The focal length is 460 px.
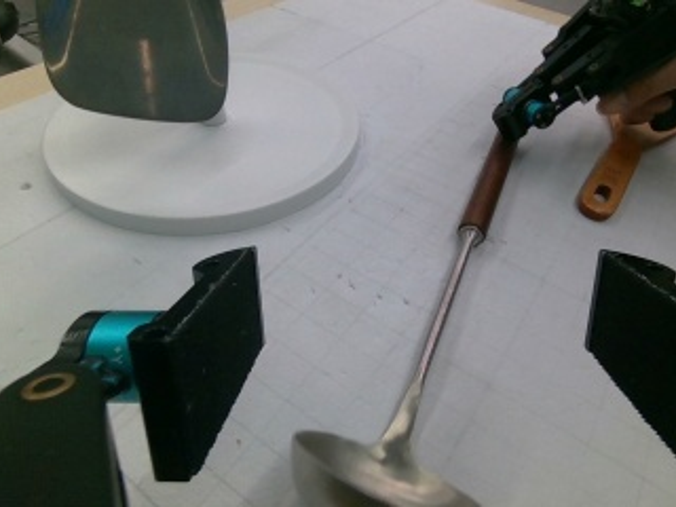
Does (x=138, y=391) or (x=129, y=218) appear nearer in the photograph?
(x=138, y=391)

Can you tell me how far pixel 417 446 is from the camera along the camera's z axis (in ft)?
0.623

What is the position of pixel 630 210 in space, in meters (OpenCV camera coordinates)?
(0.201, -0.030, 0.297)

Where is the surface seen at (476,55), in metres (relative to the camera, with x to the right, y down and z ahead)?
(0.139, -0.199, 0.449)

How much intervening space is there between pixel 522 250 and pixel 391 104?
0.176 meters

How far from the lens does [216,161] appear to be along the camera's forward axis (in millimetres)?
302

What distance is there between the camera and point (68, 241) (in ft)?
0.875

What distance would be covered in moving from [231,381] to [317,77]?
0.343 metres

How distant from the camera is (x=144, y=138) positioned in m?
0.317

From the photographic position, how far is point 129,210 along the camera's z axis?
0.269 meters

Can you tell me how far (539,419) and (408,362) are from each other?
64 millimetres

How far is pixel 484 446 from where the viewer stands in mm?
190

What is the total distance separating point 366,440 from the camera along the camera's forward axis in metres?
0.192

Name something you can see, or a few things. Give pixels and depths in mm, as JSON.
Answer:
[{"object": "bowl", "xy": [360, 470], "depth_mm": 182}]

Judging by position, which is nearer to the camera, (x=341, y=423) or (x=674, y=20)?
(x=341, y=423)

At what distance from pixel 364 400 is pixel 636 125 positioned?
1.082 ft

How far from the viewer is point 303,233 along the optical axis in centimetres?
27.4

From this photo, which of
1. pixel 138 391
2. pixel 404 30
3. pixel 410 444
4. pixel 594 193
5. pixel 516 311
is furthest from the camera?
pixel 404 30
